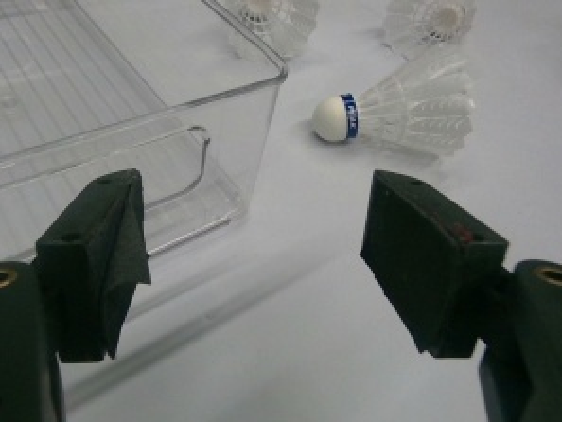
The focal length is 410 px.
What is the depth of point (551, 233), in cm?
22.7
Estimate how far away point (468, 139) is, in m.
0.270
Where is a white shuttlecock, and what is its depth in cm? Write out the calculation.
Location: (411, 112)
Opposite edges: (324, 101), (472, 101)
Size in the image = 472 − 324 = 148 px
Physical size ≈ 7.5 cm
Distance from the camera = focal length × physical size ÷ size in the image = 410 × 7.5 ÷ 148 = 20.8 cm
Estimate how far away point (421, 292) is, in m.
0.088
